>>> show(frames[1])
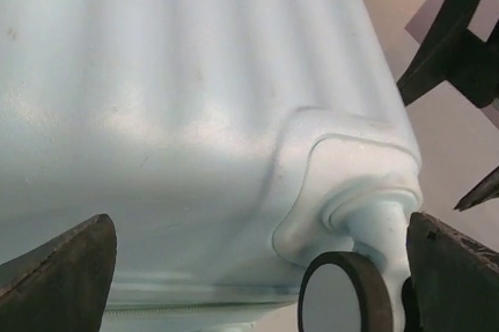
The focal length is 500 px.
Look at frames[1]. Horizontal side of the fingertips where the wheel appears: right
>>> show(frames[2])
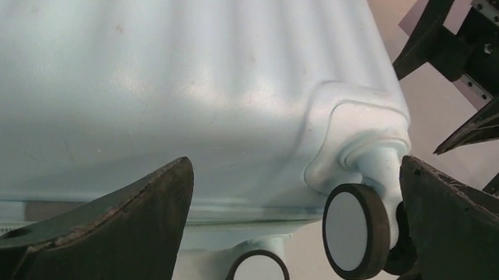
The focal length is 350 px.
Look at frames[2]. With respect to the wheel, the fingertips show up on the left side of the frame.
